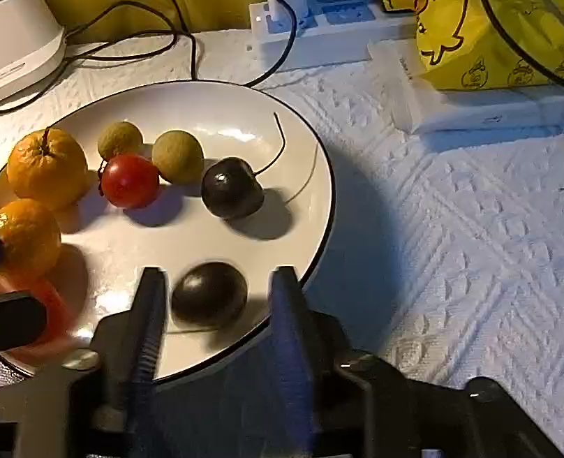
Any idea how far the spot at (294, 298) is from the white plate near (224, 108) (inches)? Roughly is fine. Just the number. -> 6
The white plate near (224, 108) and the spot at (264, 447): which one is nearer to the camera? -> spot at (264, 447)
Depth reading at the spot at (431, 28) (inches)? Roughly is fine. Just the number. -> 8
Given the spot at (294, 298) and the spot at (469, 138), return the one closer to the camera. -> spot at (294, 298)
